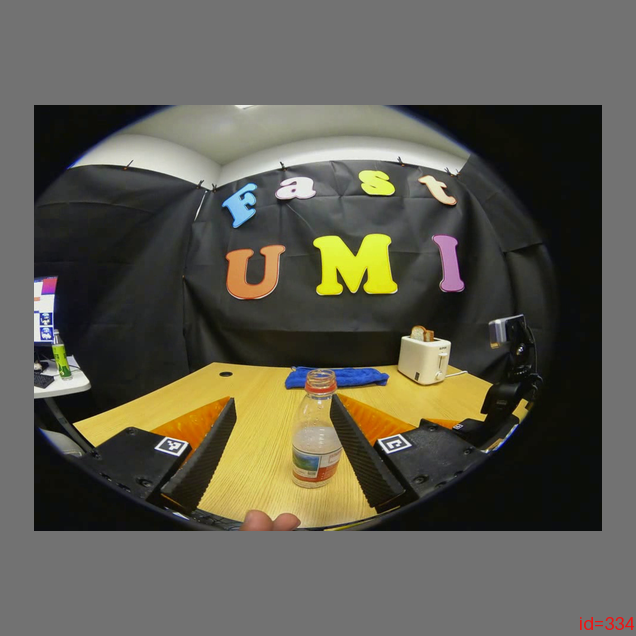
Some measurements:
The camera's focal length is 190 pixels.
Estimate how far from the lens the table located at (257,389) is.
The camera is 50.3 centimetres from the table located at (257,389).
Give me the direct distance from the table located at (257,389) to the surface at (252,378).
Estimated: 9.5 centimetres.
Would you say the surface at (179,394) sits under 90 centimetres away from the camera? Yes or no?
yes
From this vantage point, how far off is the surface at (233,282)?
Looks like 76.4 centimetres.
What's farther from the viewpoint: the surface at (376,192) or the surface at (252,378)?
The surface at (376,192) lies farther out.
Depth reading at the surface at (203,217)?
79.7 centimetres from the camera.
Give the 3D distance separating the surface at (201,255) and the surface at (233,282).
Somewhere around 27.7 centimetres.
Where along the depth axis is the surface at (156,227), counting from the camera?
Roughly 58.4 centimetres from the viewpoint.
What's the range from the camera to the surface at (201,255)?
Around 77.7 centimetres.
